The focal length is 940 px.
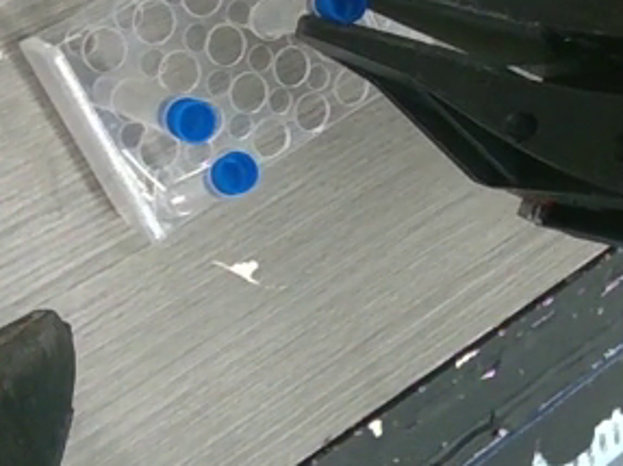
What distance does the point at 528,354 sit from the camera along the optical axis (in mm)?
483

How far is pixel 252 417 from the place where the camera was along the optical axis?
40.8 centimetres

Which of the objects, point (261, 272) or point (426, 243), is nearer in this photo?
point (261, 272)

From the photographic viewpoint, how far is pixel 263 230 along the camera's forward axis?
15.23 inches

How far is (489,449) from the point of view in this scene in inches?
19.10

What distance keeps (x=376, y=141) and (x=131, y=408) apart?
0.490 ft

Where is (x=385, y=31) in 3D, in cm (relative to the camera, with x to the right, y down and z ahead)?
(2.1, -5.7, 26.5)

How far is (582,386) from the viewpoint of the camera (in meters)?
0.508

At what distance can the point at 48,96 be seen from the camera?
1.075 ft

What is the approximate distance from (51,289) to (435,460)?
0.218 m

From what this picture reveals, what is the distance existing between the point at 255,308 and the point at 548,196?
0.552 feet

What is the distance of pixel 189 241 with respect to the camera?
0.371m

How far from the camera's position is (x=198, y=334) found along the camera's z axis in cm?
38.4

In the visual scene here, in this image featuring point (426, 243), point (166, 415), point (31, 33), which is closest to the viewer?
point (31, 33)

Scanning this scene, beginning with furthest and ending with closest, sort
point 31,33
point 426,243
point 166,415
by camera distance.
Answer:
point 426,243
point 166,415
point 31,33

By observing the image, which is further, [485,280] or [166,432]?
[485,280]

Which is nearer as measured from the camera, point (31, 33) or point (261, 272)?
point (31, 33)

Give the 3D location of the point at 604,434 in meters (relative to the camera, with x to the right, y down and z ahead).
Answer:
(0.167, 0.115, 0.526)

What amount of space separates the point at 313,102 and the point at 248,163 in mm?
93

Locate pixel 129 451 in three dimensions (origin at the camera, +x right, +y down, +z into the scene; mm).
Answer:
(-72, 88, 382)

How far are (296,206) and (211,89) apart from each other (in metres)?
0.068

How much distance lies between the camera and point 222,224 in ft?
1.234

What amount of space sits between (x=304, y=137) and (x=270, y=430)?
13.3cm
